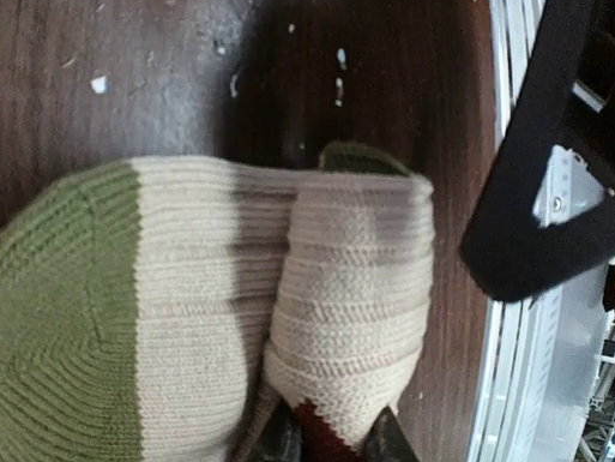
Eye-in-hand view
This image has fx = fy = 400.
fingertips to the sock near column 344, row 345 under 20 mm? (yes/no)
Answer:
No
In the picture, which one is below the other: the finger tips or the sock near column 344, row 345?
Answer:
The finger tips
